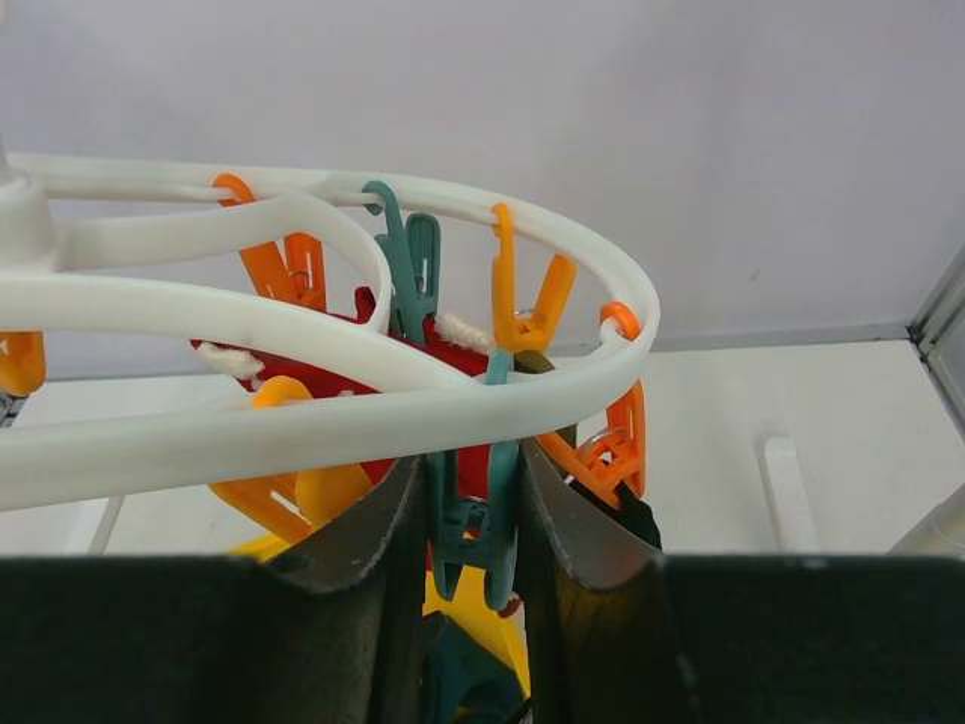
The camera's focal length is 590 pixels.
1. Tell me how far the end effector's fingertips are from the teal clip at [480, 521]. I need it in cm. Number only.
2.0
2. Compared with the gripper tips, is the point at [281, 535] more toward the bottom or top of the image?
bottom
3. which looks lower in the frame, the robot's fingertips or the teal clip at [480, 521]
the teal clip at [480, 521]
